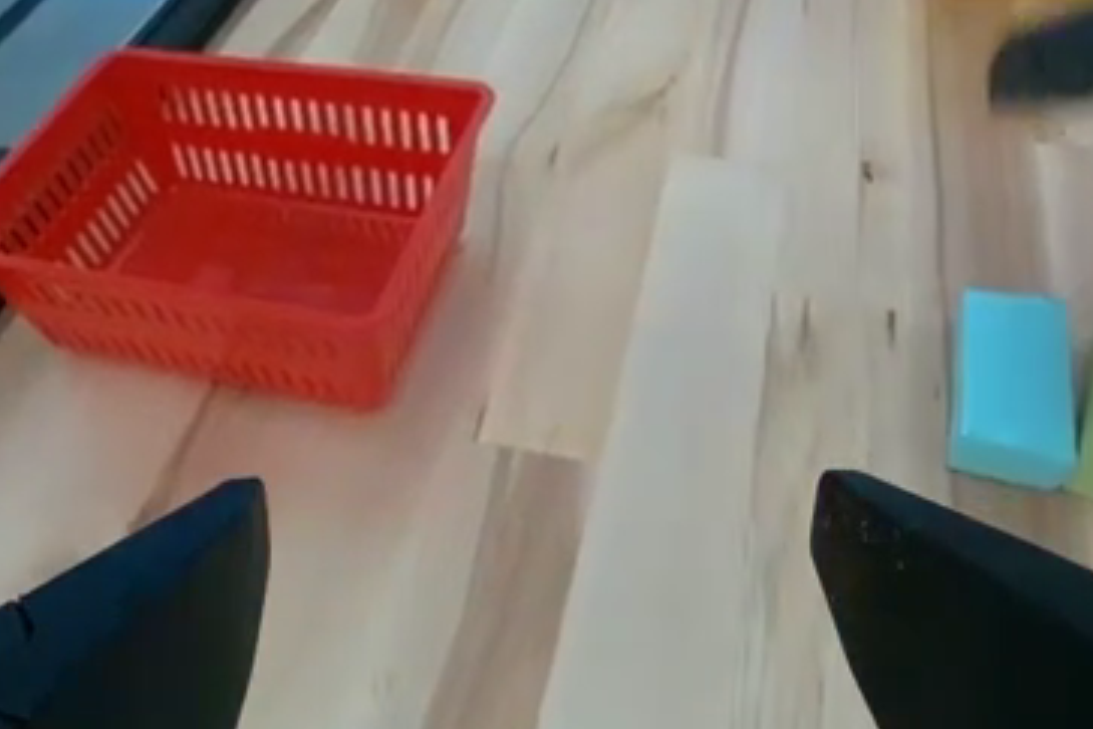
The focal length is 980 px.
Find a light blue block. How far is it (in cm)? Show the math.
Location: (1013, 435)
Edges: (957, 386), (1074, 394)
Apparent span = sqrt((1074 - 957)^2 + (394 - 386)^2) = 117 px
Actual span: about 3.1 cm
Depth = focal length * actual span / apparent span = 980 * 3.1 / 117 = 26.0 cm
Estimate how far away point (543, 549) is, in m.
0.27
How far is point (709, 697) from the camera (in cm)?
24.1
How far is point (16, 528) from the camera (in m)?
0.30
